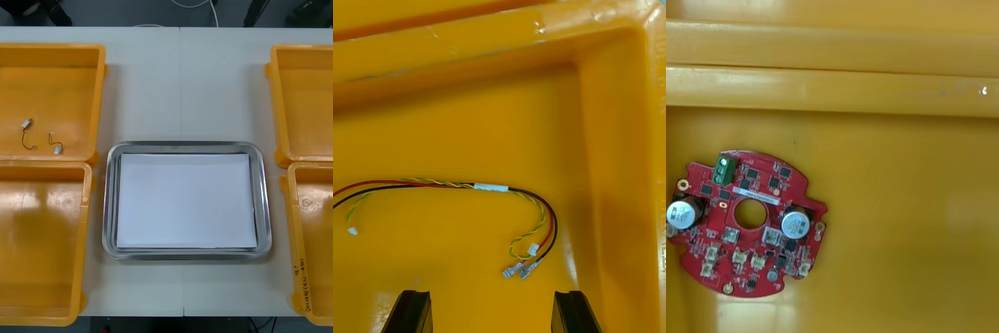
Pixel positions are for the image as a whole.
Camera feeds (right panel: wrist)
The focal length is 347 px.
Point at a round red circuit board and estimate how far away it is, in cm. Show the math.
Position in the image: (749, 222)
Endpoints: (729, 293), (763, 155)
Size in pixels = √((763 - 729)² + (293 - 155)²) = 142 px
True size ≈ 9.0 cm
Distance = focal length · true size / size in pixels = 347 · 9.0 / 142 = 22.0 cm
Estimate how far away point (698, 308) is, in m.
0.238
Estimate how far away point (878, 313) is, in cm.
24.2
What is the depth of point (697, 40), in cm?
12.5
